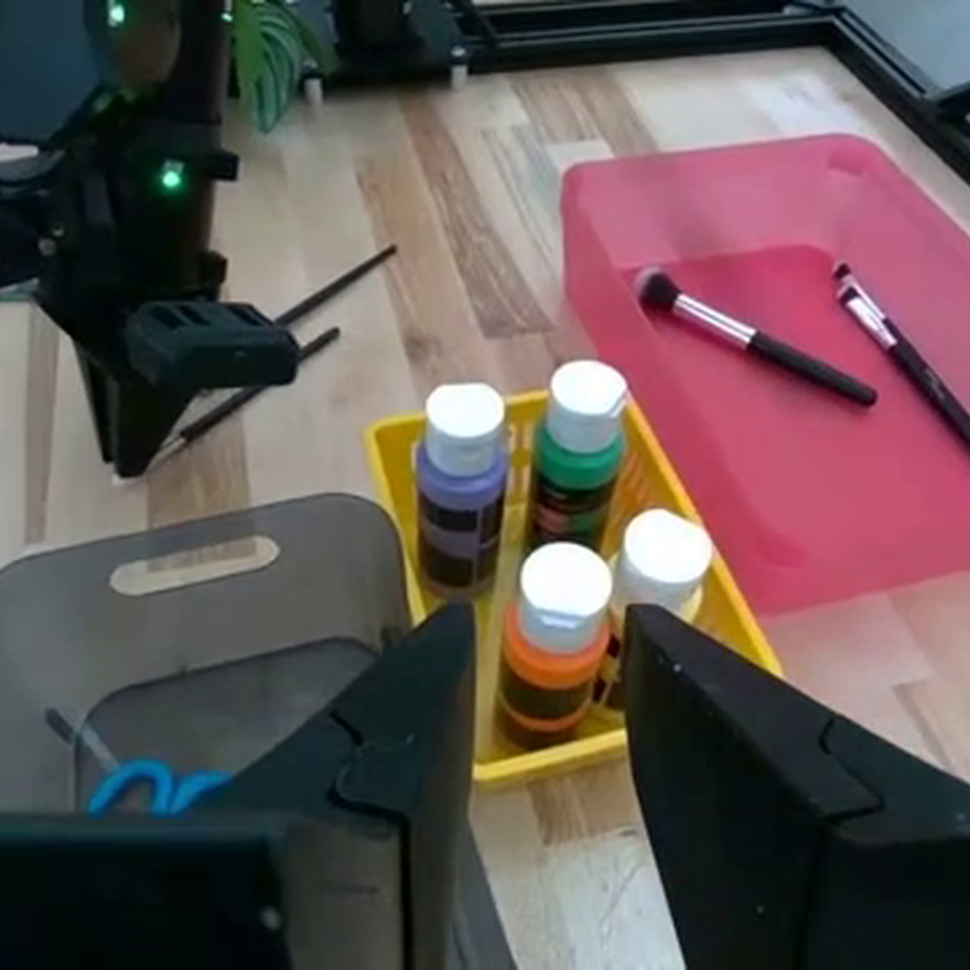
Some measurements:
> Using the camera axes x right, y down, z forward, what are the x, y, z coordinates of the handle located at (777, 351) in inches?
[6.3, -2.8, 18.1]
